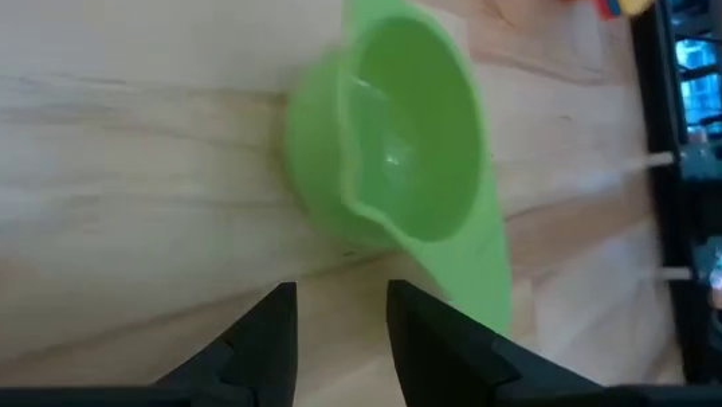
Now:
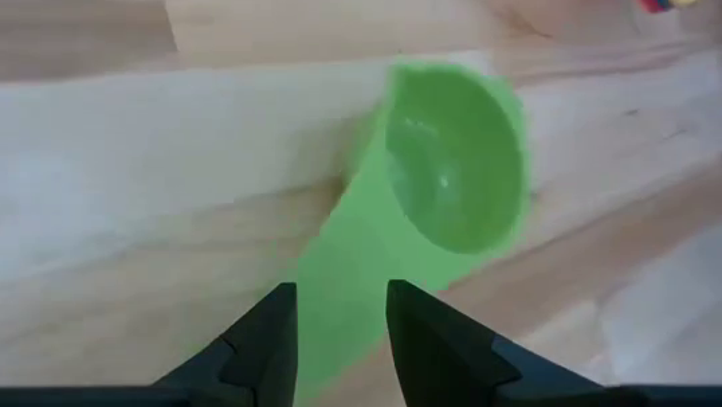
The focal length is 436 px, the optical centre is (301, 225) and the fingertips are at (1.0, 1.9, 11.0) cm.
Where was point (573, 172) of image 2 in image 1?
[519, 159]
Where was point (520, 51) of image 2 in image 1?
[488, 29]
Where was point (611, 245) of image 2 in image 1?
[546, 234]
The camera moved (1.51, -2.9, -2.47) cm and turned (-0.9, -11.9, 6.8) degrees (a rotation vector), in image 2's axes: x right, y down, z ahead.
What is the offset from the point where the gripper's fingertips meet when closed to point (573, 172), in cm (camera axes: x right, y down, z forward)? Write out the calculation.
In image 1: (519, 159)
Lens distortion: small
Corrected for the turn = (519, 159) rotated by (0.9, 11.9, -6.8) degrees = (636, 107)
Shift in y = 107 − 172 = -65 px
Pixels from centre = 107 − 225 = -118 px
Depth = (focal length × move down − pixels from centre × move ahead) ÷ shift = (436 × (-2.9) − (-118) × (-2.47)) ÷ (-65) = (-1264.4 − 291.46) ÷ (-65) = -1555.86 ÷ (-65) = 23.9 cm
Right of the camera ≈ 15.1 cm
Down from the camera ≈ -2.9 cm
Offset = (right, down, depth) − fingertips = (15.1, -2.9, 23.9) − (1.0, 1.9, 11.0) = (14.1, -4.8, 12.9) cm
Is that point where the fingertips would close? no
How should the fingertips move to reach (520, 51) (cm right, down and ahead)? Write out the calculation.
In image 1: (488, 29)
Lens distortion: small
Corrected for the turn = (488, 29) rotated by (0.9, 11.9, -6.8) degrees = (580, -32)
Shift in y = -32 − 51 = -83 px
Pixels from centre = -32 − 225 = -257 px
Depth = (focal length × move down − pixels from centre × move ahead) ÷ shift = (436 × (-2.9) − (-257) × (-2.47)) ÷ (-83) = (-1264.4 − 634.79) ÷ (-83) = -1899.19 ÷ (-83) = 22.9 cm
Right of the camera = (x − centre x) × depth ÷ focal length = (520 − 301) × 22.9 ÷ 436 = 11.5 cm
Down from the camera = (y − centre y) × depth ÷ focal length = (51 − 225) × 22.9 ÷ 436 = -9.1 cm
Offset = (right, down, depth) − fingertips = (11.5, -9.1, 22.9) − (1.0, 1.9, 11.0) = (10.5, -11.0, 11.9) cm
Is that point where the fingertips would close? no
